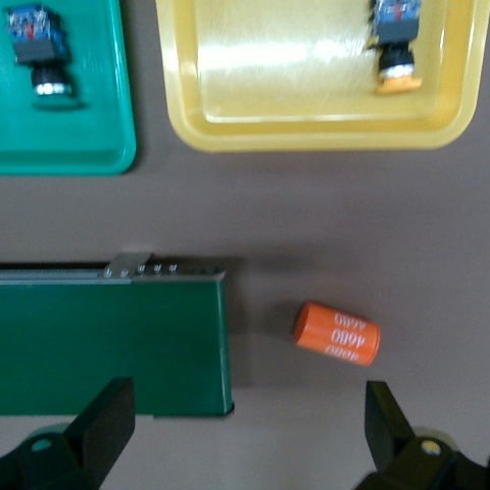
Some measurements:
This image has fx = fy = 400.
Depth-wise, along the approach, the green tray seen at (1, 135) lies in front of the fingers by 231 millimeters.
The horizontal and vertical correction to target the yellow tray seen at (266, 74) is 2 millimeters to the right and 191 millimeters up.
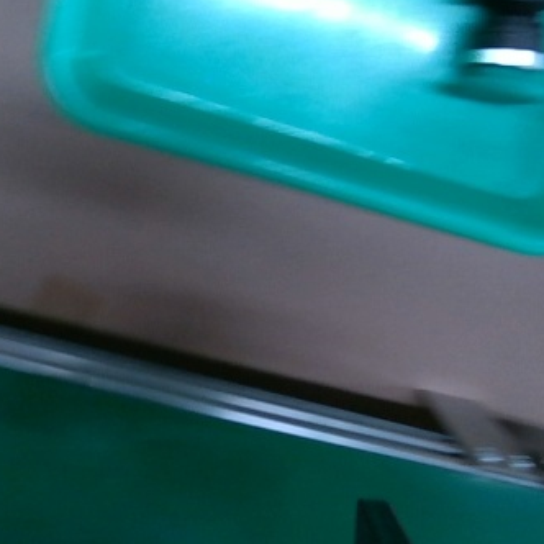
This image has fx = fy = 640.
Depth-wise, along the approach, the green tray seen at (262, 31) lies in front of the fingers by 130 millimeters.
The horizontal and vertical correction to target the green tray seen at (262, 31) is 32 millimeters to the right and 156 millimeters up.
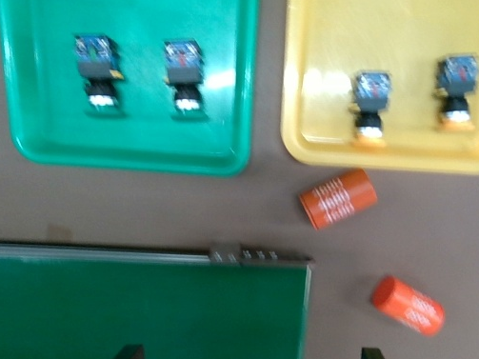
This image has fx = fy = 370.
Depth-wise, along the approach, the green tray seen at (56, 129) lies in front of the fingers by 268 millimeters.
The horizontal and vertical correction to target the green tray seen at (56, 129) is 239 millimeters to the left and 134 millimeters up.
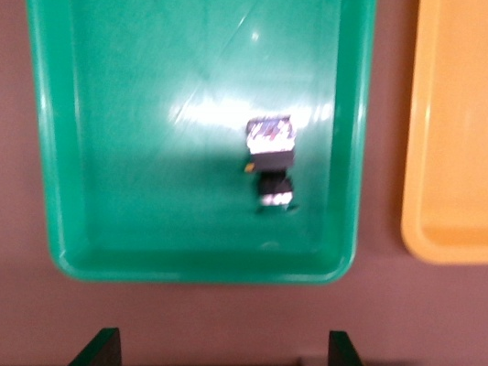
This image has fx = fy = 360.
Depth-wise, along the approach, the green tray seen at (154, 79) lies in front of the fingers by 141 millimeters.
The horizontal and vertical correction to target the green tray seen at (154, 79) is 66 millimeters to the left and 151 millimeters up.
